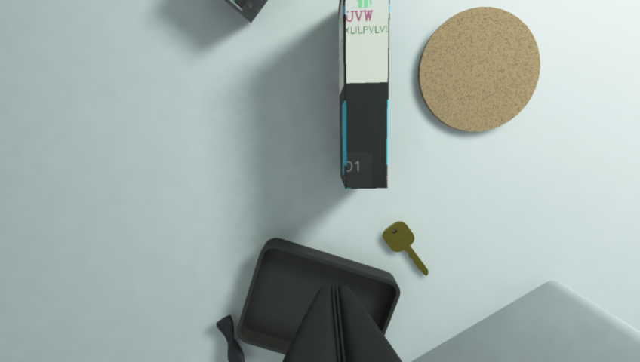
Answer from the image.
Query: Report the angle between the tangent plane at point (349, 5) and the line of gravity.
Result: roughly 90 deg
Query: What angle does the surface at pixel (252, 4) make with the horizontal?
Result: roughly 90 deg
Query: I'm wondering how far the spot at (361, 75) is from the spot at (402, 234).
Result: roughly 128 mm
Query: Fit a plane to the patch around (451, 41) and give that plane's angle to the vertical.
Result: roughly 90 deg
